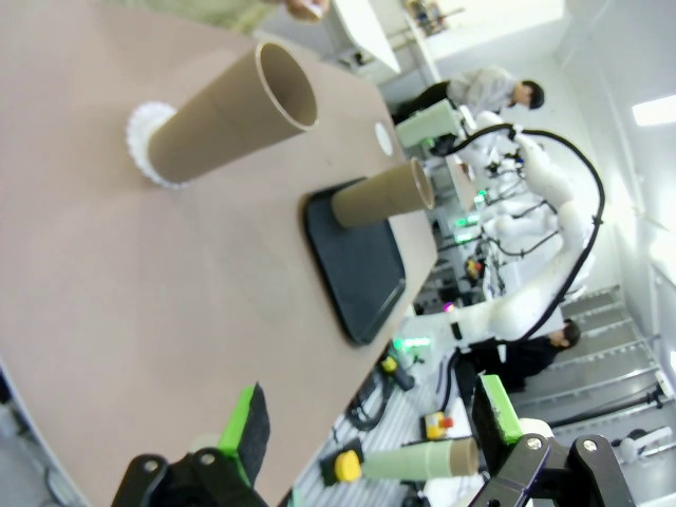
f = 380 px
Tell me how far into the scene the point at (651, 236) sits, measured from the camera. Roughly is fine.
308 centimetres
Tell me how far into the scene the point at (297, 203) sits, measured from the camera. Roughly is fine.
57 centimetres
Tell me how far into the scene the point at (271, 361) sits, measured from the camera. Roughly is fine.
43 centimetres
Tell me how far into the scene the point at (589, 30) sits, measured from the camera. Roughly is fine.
293 centimetres
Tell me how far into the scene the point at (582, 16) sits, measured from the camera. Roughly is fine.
290 centimetres
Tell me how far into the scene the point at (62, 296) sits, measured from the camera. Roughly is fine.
24 centimetres
